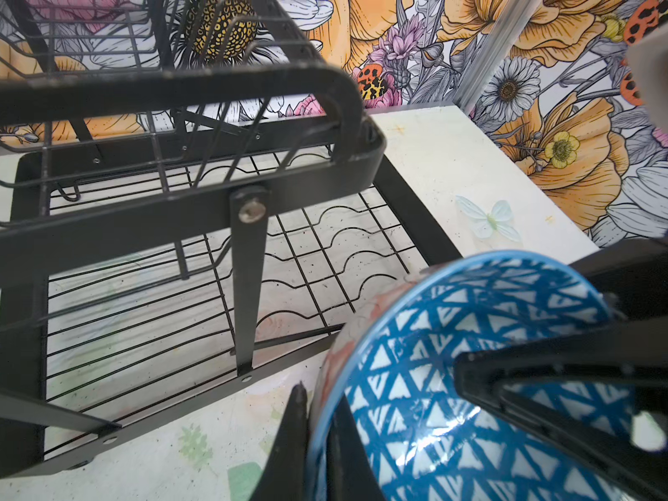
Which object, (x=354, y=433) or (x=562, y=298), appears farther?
(x=562, y=298)

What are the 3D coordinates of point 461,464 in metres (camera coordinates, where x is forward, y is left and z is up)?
(0.128, -0.055, -0.087)

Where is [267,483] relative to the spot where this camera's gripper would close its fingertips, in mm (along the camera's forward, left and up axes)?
(-36, 7, 3)

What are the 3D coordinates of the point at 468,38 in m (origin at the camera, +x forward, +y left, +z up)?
(0.588, -0.278, 0.412)

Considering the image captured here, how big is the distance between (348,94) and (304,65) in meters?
0.01

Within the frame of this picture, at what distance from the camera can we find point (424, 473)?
0.13 m

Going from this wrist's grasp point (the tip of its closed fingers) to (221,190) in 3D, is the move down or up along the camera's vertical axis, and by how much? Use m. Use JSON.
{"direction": "up", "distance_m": 0.064}

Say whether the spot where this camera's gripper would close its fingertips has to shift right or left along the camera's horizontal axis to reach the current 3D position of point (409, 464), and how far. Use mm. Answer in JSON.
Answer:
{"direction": "right", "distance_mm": 39}

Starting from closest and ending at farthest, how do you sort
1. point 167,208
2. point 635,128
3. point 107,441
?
point 167,208
point 107,441
point 635,128

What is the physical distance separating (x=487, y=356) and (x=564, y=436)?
0.104ft

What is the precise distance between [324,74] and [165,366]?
11.44 inches

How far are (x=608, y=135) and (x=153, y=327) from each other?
0.75m

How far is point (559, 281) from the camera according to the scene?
103 mm

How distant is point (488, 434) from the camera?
0.13 metres

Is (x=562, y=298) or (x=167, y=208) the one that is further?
(x=562, y=298)

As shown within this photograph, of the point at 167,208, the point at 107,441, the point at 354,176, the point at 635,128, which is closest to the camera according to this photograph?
the point at 167,208

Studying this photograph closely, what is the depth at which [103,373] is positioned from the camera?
24.5 centimetres

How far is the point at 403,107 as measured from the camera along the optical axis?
2.130 feet

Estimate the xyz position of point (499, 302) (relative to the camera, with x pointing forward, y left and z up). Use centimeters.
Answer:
(12.1, -6.7, -2.0)

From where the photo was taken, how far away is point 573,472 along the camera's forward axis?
115mm

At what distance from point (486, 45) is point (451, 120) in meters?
0.16

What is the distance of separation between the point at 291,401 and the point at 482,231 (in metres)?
0.46

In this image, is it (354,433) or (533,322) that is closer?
(354,433)

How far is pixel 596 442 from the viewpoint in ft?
0.33

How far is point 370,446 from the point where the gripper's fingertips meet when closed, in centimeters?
4.2

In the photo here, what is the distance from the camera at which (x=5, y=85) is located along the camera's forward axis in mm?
40

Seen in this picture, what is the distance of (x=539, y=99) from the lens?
0.59 meters
